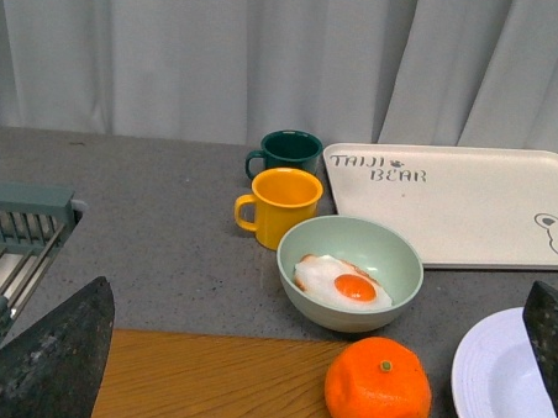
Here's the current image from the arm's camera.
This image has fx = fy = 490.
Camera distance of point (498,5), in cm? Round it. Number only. 65
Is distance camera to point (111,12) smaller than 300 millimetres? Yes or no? No
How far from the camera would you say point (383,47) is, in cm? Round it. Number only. 67
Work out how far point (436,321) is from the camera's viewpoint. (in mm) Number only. 481
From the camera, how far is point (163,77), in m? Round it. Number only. 0.70
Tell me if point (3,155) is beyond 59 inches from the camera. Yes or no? No
